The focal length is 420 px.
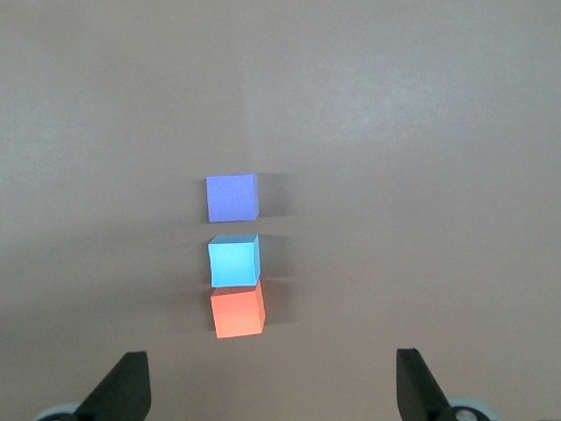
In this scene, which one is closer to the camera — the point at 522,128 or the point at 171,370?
the point at 522,128

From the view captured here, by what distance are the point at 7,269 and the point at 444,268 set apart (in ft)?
2.133

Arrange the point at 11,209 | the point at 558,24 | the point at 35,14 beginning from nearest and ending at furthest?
the point at 558,24, the point at 35,14, the point at 11,209

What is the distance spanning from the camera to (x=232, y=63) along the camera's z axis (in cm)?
58.1

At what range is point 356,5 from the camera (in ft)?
1.839

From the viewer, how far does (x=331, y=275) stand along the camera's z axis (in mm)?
619

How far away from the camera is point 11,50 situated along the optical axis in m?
0.596

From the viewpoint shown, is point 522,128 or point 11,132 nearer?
point 522,128

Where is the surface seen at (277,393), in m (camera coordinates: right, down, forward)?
(-0.004, 0.283, 0.652)

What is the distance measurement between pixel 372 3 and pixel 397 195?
26.6 centimetres

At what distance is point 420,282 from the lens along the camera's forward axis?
24.13 inches

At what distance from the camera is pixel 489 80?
0.565 metres

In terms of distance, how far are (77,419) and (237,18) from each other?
1.832 feet

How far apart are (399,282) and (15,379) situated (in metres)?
0.608

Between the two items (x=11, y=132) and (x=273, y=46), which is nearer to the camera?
(x=273, y=46)

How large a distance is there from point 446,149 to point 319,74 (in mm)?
208

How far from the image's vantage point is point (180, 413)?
0.665 m

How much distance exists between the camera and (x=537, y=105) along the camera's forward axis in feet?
1.855

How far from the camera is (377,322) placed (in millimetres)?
626

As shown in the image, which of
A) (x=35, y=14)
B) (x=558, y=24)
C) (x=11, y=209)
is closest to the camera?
(x=558, y=24)

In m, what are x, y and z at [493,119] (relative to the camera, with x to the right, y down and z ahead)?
(0.299, -0.128, 0.572)

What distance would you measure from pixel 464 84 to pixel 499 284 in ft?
0.975

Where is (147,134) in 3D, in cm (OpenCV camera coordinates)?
(-18.9, -10.9, 60.3)
